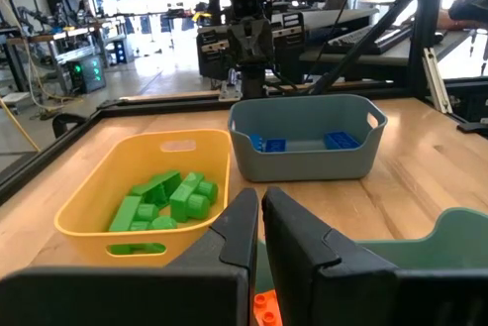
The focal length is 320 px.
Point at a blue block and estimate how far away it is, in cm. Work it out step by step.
Location: (339, 141)
Endpoints: (325, 140), (354, 140)
Apparent span = 354 − 325 = 29 px
True span ≈ 4.5 cm
Depth = focal length × true span ÷ apparent span = 320 × 4.5 ÷ 29 = 49.7 cm
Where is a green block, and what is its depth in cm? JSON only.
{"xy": [121, 223], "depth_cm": 33.3}
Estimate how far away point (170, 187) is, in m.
0.405
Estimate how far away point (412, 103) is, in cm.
68.7
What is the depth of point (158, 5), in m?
4.896
